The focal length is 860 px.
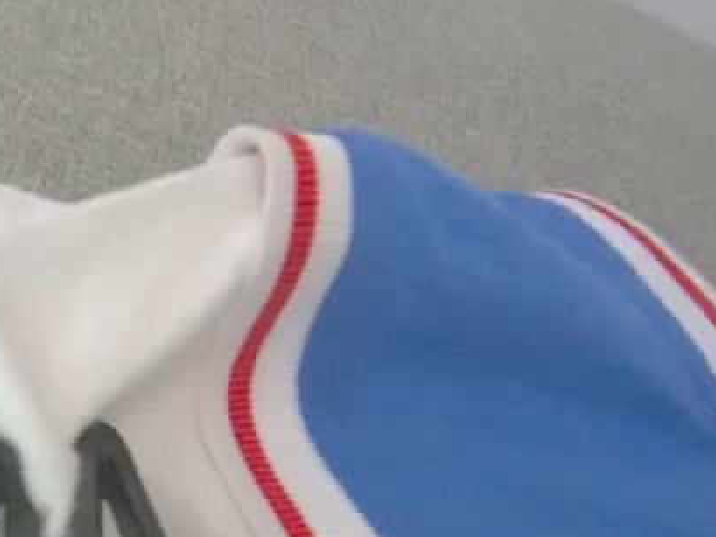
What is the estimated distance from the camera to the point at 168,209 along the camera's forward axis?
125 mm

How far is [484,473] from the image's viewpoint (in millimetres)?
169

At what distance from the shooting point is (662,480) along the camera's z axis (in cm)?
18.8

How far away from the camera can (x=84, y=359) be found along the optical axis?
0.346 feet

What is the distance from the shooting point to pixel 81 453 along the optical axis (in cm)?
9.1

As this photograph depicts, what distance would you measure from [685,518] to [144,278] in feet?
0.40

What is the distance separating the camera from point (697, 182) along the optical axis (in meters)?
0.31

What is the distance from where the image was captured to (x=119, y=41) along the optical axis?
0.21m

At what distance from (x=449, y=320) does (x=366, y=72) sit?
0.11 m

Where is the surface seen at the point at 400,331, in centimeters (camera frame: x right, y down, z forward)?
(0.7, 1.2, 16.5)

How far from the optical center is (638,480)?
185 mm

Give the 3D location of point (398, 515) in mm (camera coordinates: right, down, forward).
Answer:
(6, 42, 154)

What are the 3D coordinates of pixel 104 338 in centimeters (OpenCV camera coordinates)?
(-3.2, 0.9, 10.9)

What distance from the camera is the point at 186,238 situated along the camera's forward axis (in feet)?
0.41
